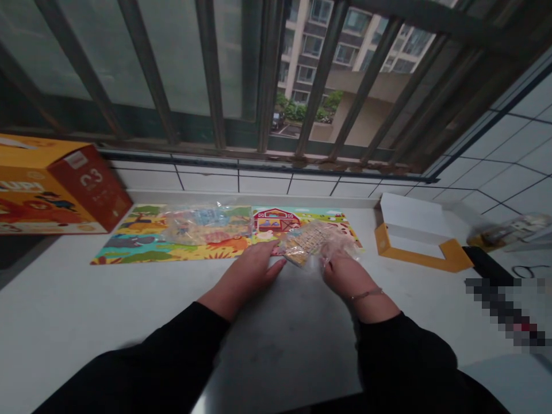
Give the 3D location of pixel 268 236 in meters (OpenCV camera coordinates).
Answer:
(-0.017, 0.108, 0.503)

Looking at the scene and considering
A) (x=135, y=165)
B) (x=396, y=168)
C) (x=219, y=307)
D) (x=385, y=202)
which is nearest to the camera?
(x=219, y=307)

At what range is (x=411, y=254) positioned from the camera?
18.12 inches

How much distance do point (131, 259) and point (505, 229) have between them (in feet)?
3.100

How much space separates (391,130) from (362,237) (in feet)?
1.744

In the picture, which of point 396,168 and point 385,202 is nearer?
point 396,168

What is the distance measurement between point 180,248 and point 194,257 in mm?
43

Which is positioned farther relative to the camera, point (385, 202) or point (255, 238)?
point (385, 202)

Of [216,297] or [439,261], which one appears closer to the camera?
[216,297]

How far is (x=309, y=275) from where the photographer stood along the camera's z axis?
0.419 metres

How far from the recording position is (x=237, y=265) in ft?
1.140

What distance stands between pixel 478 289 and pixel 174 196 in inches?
34.24

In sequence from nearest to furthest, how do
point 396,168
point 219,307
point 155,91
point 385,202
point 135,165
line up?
point 219,307 < point 155,91 < point 135,165 < point 396,168 < point 385,202

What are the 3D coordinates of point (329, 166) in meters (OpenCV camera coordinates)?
(0.154, -0.154, 0.512)

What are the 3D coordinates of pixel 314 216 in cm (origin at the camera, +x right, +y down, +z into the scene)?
(12.6, 4.0, 59.0)

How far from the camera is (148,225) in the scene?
0.488m

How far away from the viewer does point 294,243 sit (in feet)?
1.483

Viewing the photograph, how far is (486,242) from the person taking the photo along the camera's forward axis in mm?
496

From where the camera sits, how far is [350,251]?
0.469 m

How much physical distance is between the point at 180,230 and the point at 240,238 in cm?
14.7

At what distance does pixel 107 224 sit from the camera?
17.68 inches

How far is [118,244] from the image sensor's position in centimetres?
44.0

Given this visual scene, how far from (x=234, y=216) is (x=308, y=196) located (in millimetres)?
249
